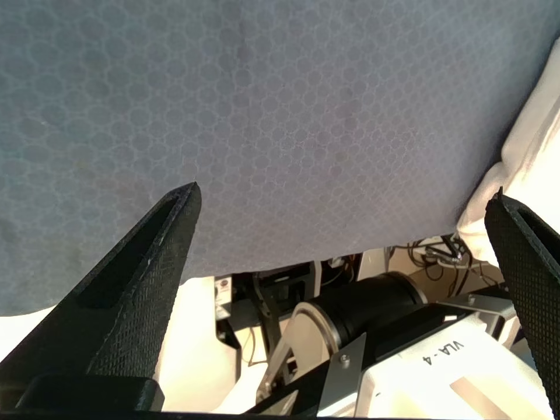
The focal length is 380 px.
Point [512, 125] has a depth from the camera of 262 mm.
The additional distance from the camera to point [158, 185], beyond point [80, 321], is 90 mm.
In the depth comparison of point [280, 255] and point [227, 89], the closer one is point [227, 89].
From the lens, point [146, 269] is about 88 mm away.
